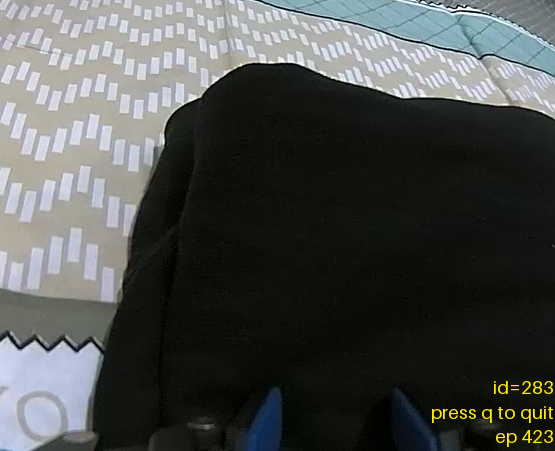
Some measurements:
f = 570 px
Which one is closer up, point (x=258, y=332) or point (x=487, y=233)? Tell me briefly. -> I'd say point (x=258, y=332).
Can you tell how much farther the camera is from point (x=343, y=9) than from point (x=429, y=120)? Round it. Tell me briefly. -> That's about 9 inches.
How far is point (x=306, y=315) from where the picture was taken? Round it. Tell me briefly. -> Roughly 6 inches.
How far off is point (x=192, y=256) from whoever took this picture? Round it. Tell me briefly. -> That's 6 inches.
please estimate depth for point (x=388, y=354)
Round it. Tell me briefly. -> That's 6 inches.
